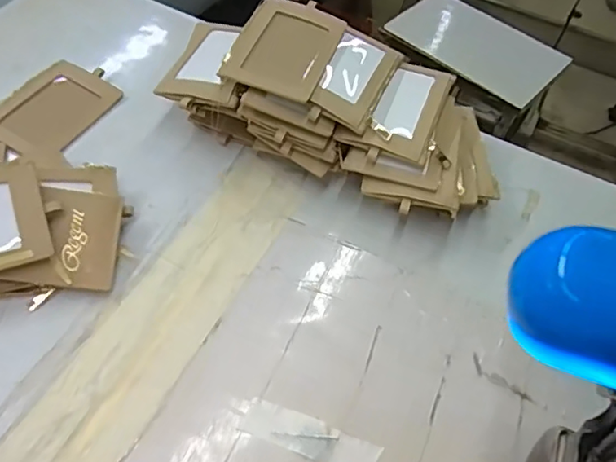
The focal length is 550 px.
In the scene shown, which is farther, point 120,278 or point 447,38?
point 447,38

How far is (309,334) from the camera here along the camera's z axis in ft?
1.280

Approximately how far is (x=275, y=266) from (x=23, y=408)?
195 millimetres

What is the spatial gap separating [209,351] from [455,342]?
0.173 metres

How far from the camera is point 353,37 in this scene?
1.554 ft

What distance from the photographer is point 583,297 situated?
87 mm

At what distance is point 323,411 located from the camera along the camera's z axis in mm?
361

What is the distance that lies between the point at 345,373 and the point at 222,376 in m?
0.083

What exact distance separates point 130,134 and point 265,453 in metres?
0.295

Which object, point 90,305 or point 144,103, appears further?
point 144,103

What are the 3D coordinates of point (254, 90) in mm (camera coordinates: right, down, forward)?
(-42, -110, 429)

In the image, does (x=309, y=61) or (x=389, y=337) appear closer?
(x=389, y=337)

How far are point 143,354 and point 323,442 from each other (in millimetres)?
130

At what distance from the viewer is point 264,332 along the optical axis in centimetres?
38.6

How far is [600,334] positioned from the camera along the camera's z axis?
0.287ft

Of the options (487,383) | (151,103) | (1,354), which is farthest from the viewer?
(151,103)

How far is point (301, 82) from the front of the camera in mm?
437

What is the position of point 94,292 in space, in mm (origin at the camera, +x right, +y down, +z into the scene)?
(-152, 44, 380)

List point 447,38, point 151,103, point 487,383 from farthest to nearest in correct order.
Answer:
point 447,38 > point 151,103 > point 487,383

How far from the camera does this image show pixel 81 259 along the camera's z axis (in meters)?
0.375

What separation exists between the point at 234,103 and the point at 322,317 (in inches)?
7.15

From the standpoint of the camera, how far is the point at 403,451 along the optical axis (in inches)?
13.97

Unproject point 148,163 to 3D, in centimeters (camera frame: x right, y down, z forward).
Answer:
(-13.8, -5.8, 46.4)
